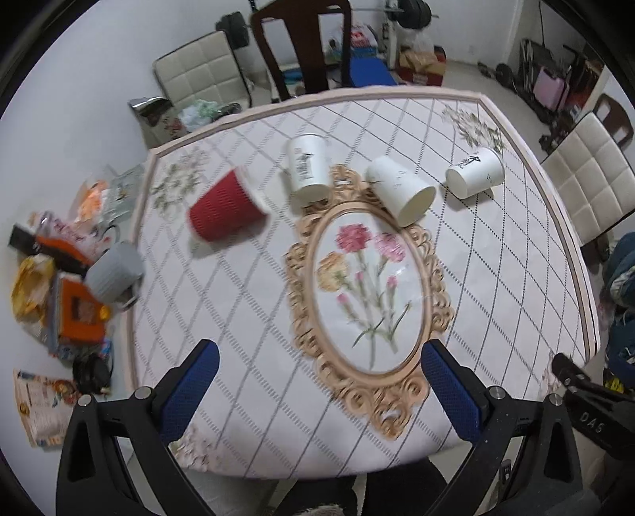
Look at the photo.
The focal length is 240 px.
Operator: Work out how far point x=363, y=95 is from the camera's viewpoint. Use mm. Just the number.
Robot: 442
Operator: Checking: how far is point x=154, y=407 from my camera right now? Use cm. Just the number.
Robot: 6.3
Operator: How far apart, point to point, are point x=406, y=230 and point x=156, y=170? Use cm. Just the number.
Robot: 56.4
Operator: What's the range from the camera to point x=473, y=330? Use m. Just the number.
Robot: 0.285
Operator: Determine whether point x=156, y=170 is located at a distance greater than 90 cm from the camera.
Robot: no
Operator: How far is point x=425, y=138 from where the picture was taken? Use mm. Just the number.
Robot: 390
